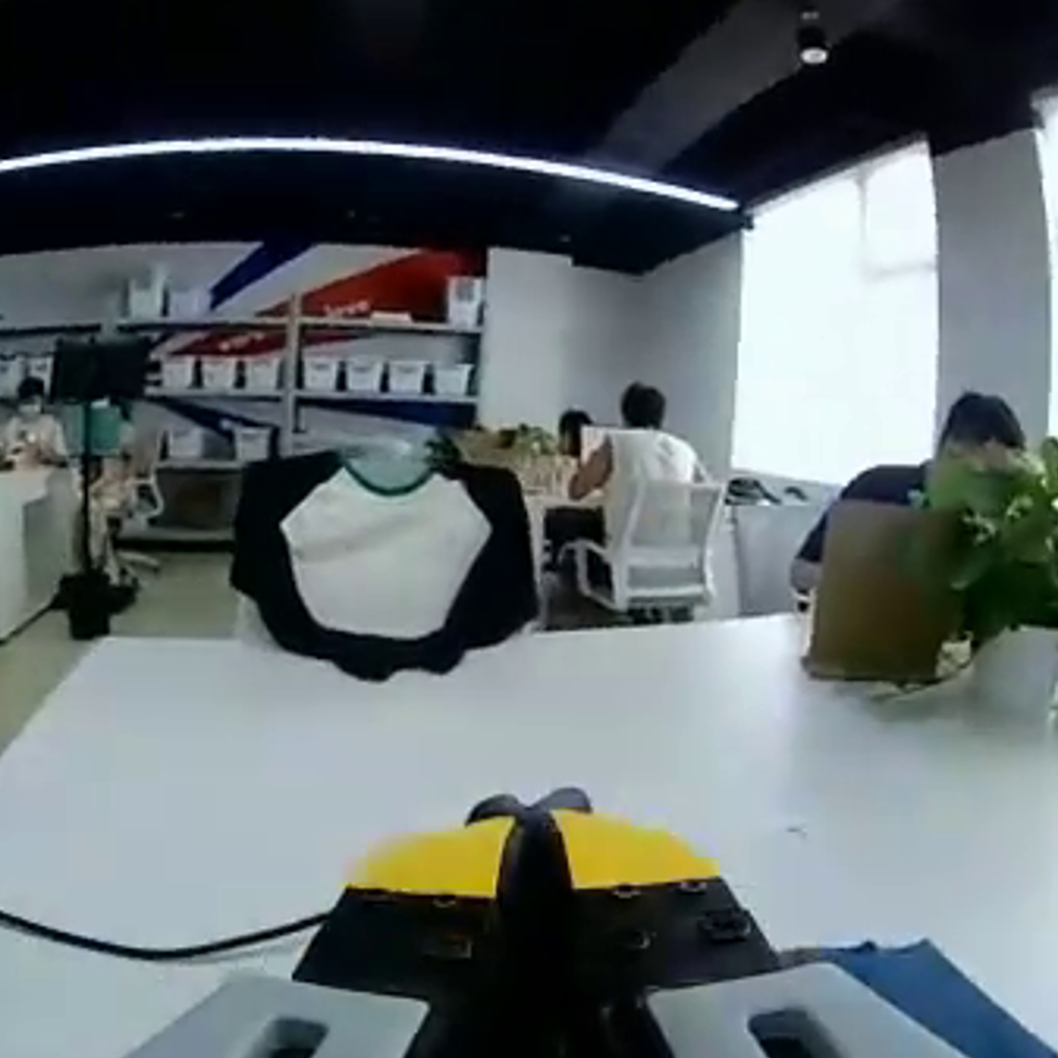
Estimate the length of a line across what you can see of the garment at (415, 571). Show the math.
True size ≈ 47.4 cm
Endpoints: (232, 556), (535, 582)
Size in the image = √((535 − 232)² + (582 − 556)²) = 304 px
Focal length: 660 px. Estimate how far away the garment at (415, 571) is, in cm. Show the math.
Distance = focal length × true size ÷ size in the image = 660 × 47.4 ÷ 304 = 102.9 cm
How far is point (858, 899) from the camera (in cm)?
39.0
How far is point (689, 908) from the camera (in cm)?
7.2
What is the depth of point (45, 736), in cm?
50.6
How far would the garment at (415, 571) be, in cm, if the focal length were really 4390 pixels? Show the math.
Distance = focal length × true size ÷ size in the image = 4390 × 47.4 ÷ 304 = 684.5 cm
